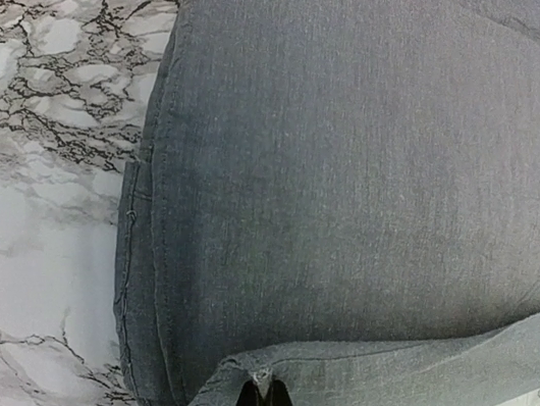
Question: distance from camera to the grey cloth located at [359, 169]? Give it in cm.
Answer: 15.9 centimetres

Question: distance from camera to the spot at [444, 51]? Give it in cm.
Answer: 17.6 centimetres

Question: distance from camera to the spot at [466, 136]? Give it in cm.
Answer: 17.4 centimetres

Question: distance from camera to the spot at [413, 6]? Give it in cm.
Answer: 17.4 centimetres

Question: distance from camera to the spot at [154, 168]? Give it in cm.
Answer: 14.3 centimetres

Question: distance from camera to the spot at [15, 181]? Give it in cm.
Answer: 13.0 centimetres

